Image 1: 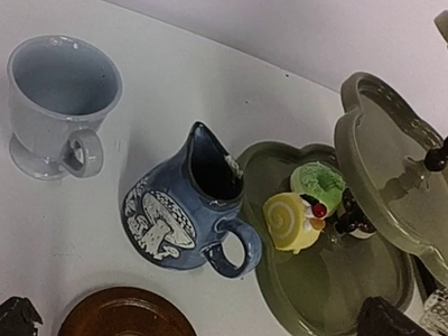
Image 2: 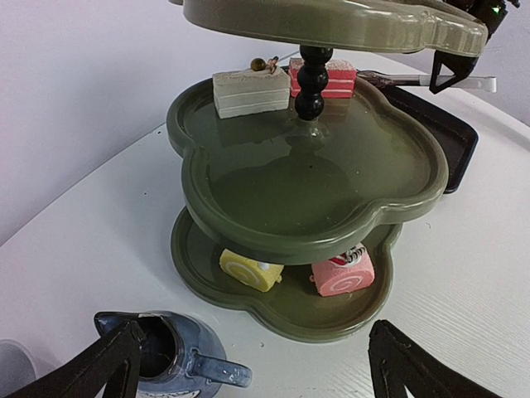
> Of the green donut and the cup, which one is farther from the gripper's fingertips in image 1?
the green donut
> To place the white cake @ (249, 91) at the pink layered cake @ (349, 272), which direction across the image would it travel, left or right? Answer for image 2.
right
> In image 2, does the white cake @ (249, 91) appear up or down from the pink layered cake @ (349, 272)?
up
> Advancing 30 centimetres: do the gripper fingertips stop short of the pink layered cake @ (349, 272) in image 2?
no
